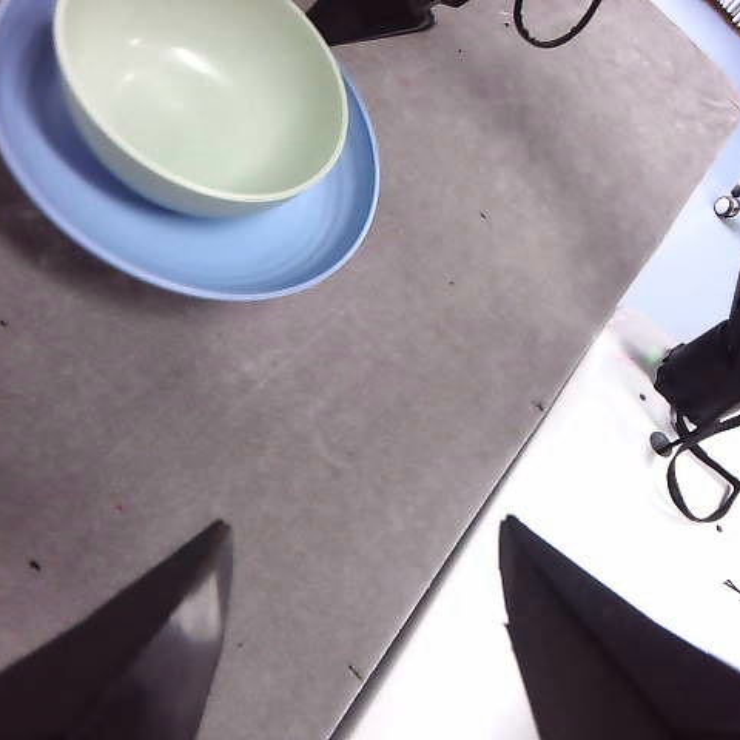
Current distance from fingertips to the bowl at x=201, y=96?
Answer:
40.3 cm.
